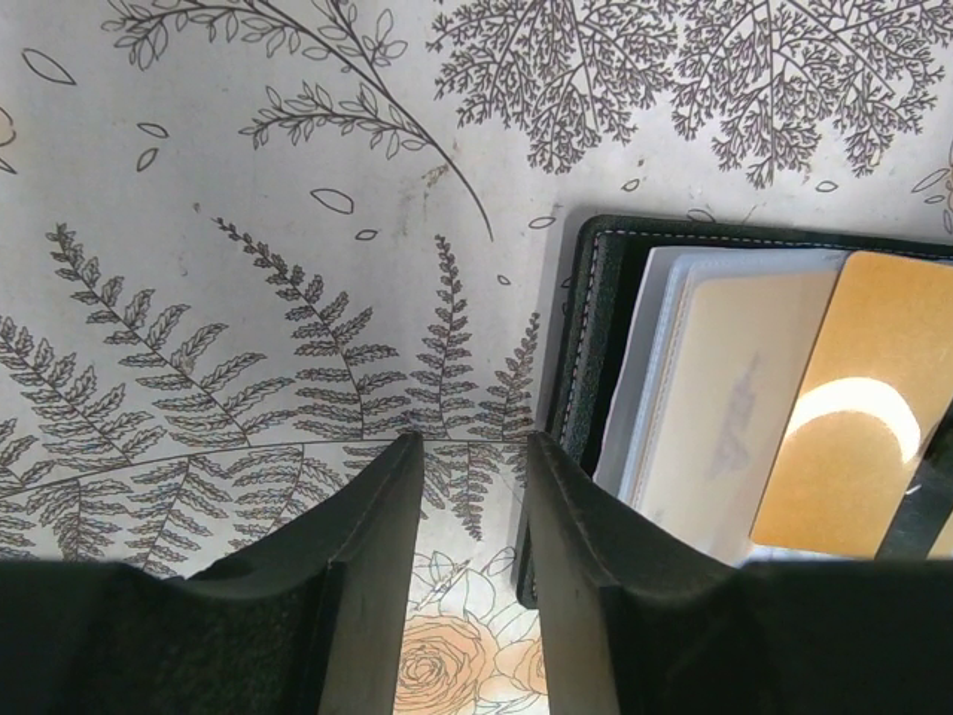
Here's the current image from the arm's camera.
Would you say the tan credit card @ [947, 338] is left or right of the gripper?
Right.
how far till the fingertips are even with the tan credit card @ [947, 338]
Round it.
2 cm.
